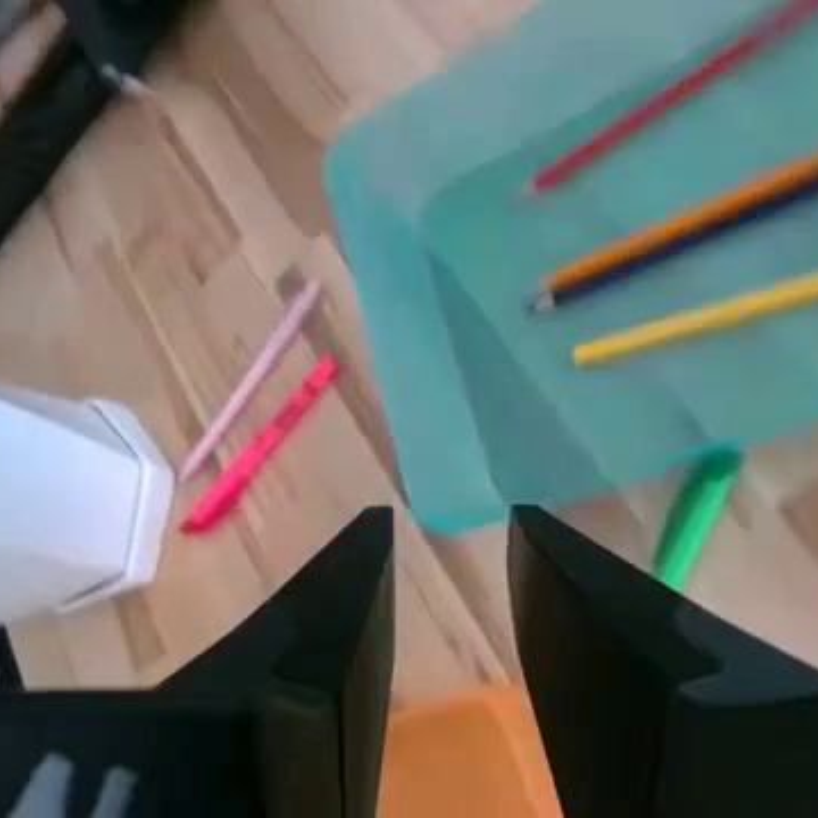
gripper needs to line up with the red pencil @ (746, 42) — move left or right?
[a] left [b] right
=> b
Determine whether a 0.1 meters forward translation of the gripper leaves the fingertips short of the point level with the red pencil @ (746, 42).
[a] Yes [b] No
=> a
